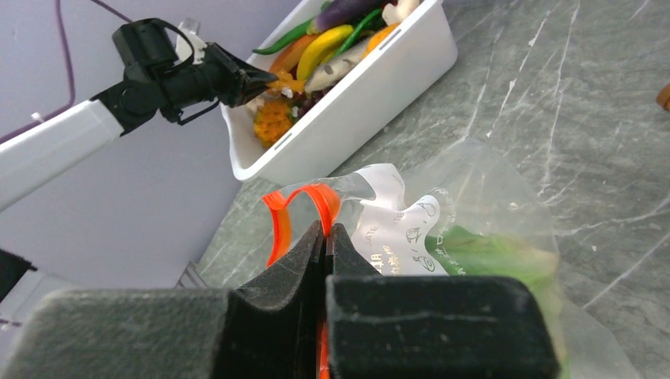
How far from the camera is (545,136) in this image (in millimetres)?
429

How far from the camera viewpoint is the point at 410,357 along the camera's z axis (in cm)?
3.0

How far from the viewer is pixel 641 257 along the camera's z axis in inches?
12.89

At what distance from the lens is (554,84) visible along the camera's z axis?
17.75 inches

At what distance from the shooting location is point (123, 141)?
0.65 meters

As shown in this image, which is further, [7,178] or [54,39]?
[54,39]

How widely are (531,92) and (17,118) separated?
78.0 cm

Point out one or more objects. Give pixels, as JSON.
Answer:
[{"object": "orange-red zipper", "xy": [279, 225]}]

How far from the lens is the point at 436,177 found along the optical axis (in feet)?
1.55

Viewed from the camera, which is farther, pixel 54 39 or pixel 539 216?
pixel 54 39

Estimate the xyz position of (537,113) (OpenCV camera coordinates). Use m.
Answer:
(0.258, -0.098, 0.447)

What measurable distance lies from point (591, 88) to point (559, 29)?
0.12m

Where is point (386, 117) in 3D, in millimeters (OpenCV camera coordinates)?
(77, -119, 579)

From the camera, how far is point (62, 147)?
403mm

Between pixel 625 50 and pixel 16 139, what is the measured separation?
2.337ft

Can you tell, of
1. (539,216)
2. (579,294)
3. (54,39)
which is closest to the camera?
(579,294)

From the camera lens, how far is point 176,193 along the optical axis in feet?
2.43

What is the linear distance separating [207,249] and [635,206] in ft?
2.50
